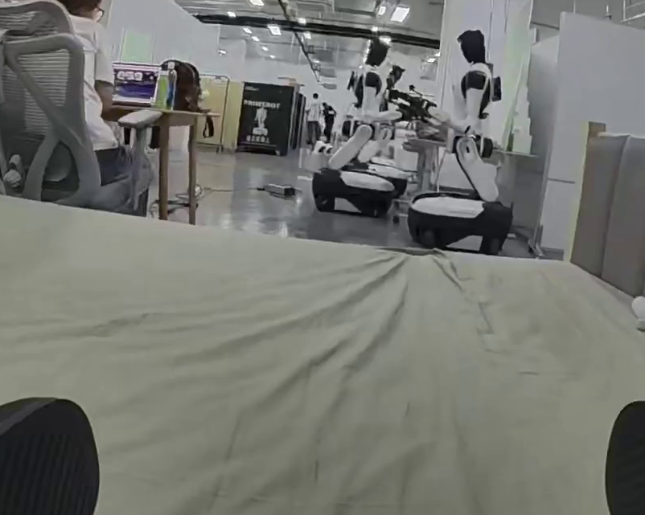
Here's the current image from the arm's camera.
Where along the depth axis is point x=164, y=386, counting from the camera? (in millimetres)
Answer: 449 mm
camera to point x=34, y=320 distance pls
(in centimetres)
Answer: 51.6 cm
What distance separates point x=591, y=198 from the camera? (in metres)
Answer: 0.989 m
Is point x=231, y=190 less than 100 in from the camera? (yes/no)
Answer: no
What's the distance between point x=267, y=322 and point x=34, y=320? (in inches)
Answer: 12.3 in
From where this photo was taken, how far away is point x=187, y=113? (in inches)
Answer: 79.7 in
